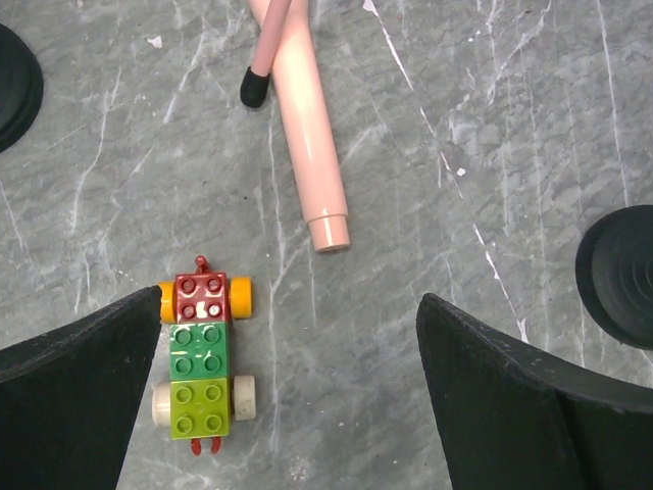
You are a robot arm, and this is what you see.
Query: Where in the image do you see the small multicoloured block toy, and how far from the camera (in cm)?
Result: 202,352, 25 cm
